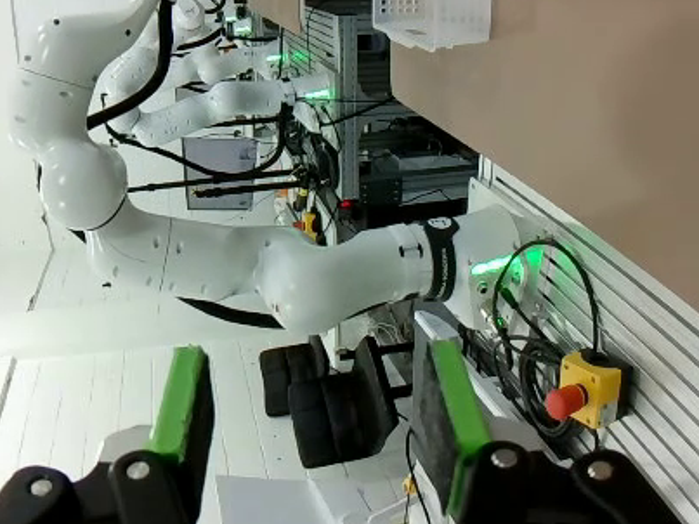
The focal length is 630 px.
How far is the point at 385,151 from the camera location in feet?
7.800

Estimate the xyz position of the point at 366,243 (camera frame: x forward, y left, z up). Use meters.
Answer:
(0.887, -0.025, 0.025)

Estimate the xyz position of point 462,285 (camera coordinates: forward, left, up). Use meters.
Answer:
(0.915, -0.166, -0.035)

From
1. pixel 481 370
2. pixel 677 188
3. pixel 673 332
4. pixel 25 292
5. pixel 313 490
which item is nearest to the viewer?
pixel 677 188

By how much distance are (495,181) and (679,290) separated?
0.567m

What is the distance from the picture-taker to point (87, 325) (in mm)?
3726

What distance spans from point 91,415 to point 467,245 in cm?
281.5

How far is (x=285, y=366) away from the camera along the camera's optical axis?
3309 mm

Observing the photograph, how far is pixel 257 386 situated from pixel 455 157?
5.935 feet

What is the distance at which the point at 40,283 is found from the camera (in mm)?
4040

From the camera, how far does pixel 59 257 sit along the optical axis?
435.2cm

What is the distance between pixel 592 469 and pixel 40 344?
3.962m

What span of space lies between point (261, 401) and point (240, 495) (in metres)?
2.056

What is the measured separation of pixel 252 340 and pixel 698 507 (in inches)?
132.54

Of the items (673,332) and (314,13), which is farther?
(314,13)

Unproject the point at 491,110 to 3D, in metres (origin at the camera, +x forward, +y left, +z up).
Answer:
(0.699, -0.166, 0.173)

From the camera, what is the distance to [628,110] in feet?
1.554

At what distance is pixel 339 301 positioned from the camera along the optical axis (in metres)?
0.823

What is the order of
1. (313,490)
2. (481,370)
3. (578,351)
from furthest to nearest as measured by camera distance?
(313,490) → (481,370) → (578,351)

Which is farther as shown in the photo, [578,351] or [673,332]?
[578,351]

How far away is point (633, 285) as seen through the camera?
27.58 inches

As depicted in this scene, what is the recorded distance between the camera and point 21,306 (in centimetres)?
381.1

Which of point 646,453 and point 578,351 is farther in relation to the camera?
point 578,351
